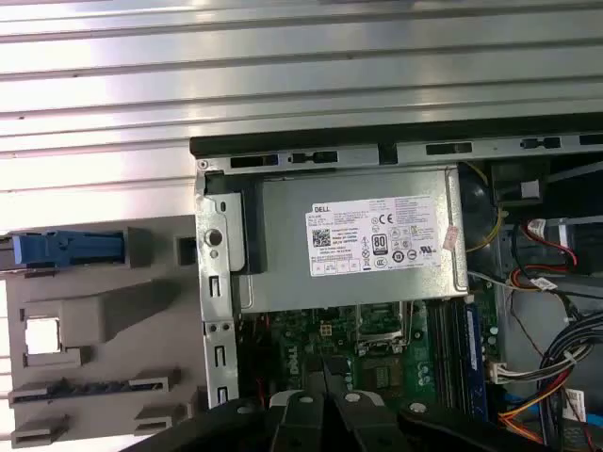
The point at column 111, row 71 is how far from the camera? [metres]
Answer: Roughly 0.382 m from the viewpoint.
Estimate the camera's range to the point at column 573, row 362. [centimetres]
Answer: Looks like 30.5 cm.
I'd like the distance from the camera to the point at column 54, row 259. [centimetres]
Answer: Depth: 23.3 cm.
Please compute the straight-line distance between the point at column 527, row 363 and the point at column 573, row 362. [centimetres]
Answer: Somewhere around 7.4 cm.
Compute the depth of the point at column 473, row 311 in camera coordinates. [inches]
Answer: It's 13.3 in away.
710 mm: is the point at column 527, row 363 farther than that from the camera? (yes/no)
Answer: No
